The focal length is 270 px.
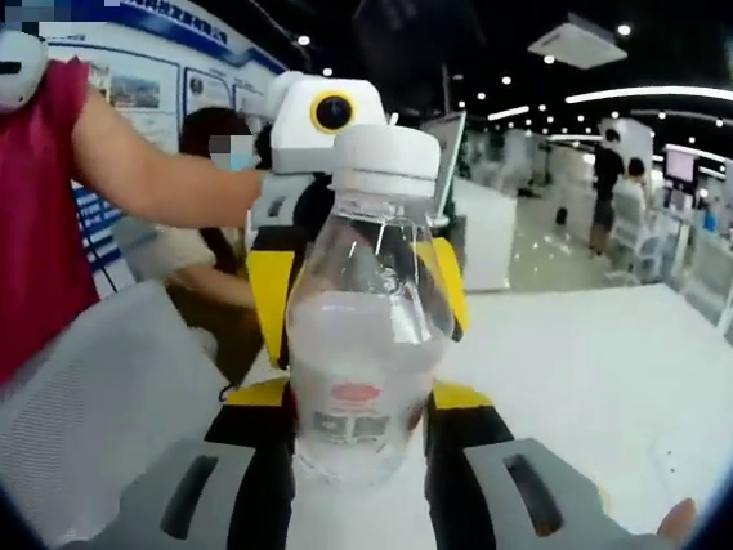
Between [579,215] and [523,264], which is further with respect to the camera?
[579,215]

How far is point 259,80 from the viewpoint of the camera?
234.5cm

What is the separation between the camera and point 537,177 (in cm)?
408.2

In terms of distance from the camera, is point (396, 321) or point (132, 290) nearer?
point (396, 321)

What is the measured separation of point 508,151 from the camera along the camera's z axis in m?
4.163

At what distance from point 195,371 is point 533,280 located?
2.705m

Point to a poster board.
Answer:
(152, 81)

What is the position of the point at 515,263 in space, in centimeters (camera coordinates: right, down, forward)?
(160.1, -10.9, 262.3)

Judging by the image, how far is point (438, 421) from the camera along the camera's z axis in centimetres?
7.7

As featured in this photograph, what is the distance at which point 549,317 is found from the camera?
1.514 feet

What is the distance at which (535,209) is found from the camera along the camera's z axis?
14.086ft

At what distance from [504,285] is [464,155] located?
3.454 metres

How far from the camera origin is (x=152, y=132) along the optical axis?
43.37 inches

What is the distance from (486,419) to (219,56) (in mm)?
2745

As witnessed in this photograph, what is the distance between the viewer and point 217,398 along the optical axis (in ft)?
0.980

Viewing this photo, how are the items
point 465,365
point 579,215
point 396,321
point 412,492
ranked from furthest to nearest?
1. point 579,215
2. point 465,365
3. point 412,492
4. point 396,321

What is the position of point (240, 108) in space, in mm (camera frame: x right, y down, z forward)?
(-1231, -1621, 2112)

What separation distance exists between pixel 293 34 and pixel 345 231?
3808mm
